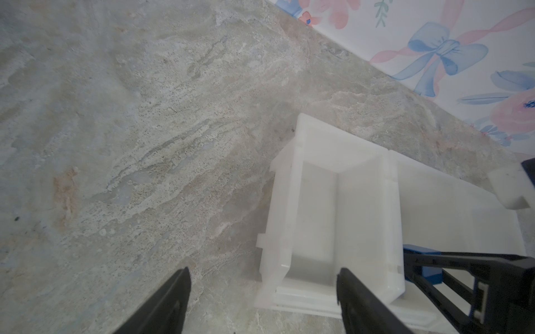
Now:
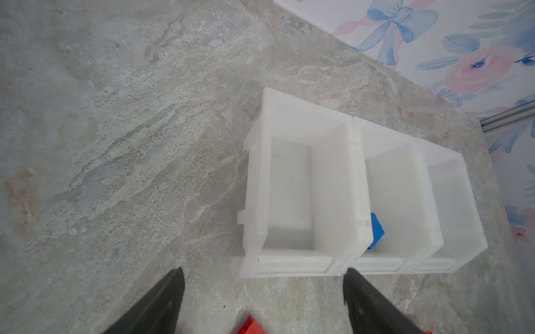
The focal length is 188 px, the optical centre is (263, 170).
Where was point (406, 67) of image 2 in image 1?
[447, 99]
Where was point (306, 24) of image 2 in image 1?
[343, 51]
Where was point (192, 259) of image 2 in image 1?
[208, 276]
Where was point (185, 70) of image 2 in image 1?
[223, 87]
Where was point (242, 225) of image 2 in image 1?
[260, 249]
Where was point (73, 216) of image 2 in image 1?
[105, 217]
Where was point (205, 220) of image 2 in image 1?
[225, 238]
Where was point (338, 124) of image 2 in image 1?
[372, 156]
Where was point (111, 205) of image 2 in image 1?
[139, 211]
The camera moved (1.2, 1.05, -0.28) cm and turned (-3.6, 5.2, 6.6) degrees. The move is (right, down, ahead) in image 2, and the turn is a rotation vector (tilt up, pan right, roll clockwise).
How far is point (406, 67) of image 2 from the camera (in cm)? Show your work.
Same point in image 1: (447, 99)
Lens distortion: small, but non-square pixels can throw off triangulation
Depth by eye: about 48.2 cm
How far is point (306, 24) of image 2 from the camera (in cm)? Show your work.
Same point in image 1: (343, 51)
Lens distortion: small, but non-square pixels can throw off triangulation
Depth by eye: about 38.3 cm
